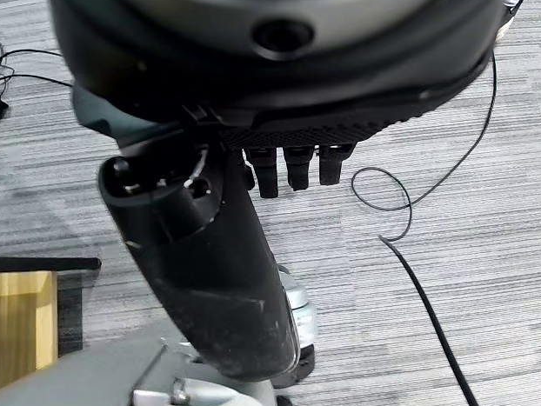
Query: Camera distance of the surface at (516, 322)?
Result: I'd say 56.8 centimetres.
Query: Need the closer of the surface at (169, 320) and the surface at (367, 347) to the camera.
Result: It's the surface at (169, 320).
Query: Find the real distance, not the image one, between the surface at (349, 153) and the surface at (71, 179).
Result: That's roughly 77.5 centimetres.
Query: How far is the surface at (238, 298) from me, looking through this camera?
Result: Close to 7.8 centimetres.
